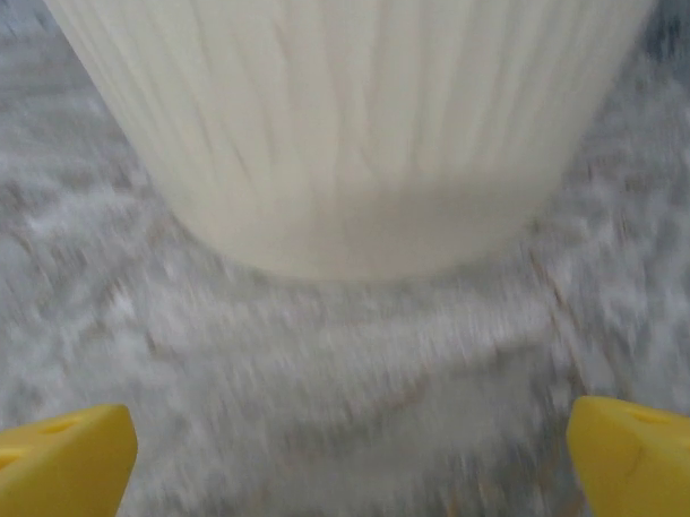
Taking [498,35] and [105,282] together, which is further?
[105,282]

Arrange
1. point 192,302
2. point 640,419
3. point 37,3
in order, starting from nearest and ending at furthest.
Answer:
point 640,419, point 192,302, point 37,3

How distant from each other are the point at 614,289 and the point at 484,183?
0.256ft

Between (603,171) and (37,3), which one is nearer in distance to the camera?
(603,171)

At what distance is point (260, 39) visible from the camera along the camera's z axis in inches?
3.77

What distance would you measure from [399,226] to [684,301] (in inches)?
4.69

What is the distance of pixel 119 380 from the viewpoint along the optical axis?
162 millimetres

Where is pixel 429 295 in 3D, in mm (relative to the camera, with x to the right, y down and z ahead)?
(34, 15, 179)

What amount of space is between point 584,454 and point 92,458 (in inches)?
3.75

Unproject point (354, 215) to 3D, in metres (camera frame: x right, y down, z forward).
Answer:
(0.003, -0.014, 0.144)

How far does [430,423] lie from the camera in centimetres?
14.6

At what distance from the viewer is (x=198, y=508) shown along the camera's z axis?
0.134 m

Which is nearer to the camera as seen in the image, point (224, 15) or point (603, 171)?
point (224, 15)

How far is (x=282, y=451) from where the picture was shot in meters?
0.143

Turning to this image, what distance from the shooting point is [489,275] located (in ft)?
0.603

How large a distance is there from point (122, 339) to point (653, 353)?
0.199m

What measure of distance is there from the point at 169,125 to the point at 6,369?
120mm

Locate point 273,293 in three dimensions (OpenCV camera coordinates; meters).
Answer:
(-0.030, 0.014, 0.183)

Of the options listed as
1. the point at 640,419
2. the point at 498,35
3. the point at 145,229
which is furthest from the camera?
the point at 145,229

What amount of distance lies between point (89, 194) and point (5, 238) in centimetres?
4.3

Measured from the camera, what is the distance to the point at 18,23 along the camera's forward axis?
1.281ft

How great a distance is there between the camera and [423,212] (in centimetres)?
14.9

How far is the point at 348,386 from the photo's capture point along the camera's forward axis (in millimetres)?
156
